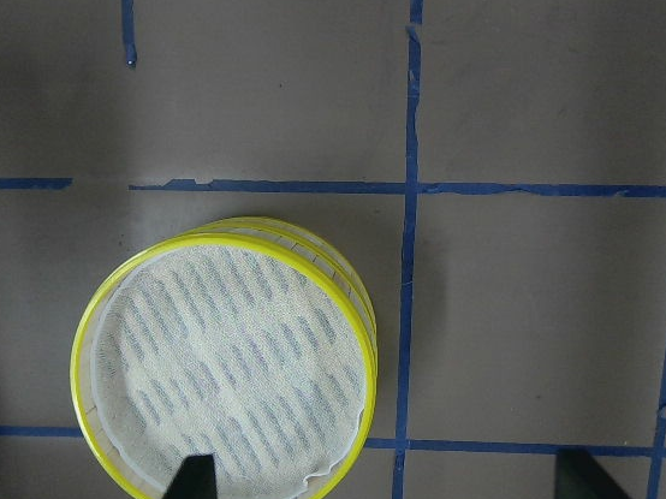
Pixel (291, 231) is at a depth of 451 millimetres.
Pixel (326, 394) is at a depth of 422 millimetres.
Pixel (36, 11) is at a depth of 482 millimetres.
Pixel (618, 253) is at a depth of 480 millimetres.
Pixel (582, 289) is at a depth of 487 millimetres.
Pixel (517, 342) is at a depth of 498 millimetres.
